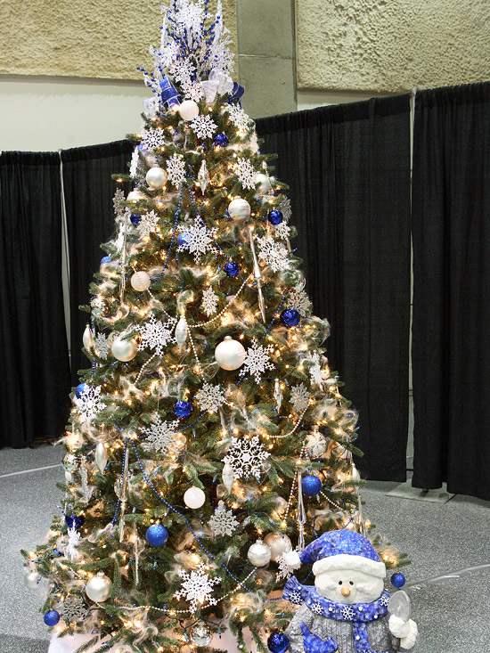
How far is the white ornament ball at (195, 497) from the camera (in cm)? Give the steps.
Edge pixels: (194, 485), (194, 509)
Real size ≈ 5.8 cm
Size in the image = 509 − 485 = 24 px
Focal length ≈ 710 px
Distance from the camera = focal length × real size / size in the image = 710 × 5.8 / 24 = 171.6 cm
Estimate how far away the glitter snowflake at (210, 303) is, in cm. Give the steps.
Edge pixels: (211, 286), (207, 317)
Real size ≈ 7.7 cm
Size in the image = √((211 − 207)² + (317 − 286)²) = 31 px
Distance from the camera = focal length × real size / size in the image = 710 × 7.7 / 31 = 176.4 cm
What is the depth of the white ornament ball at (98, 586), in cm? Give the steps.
Edge pixels: (98, 573), (98, 603)
Real size ≈ 7.5 cm
Size in the image = 603 − 573 = 30 px
Distance from the camera = focal length × real size / size in the image = 710 × 7.5 / 30 = 177.5 cm
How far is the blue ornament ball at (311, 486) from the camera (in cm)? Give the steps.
Edge pixels: (311, 474), (311, 496)
Real size ≈ 5.7 cm
Size in the image = 496 − 474 = 22 px
Distance from the camera = focal length × real size / size in the image = 710 × 5.7 / 22 = 184.0 cm
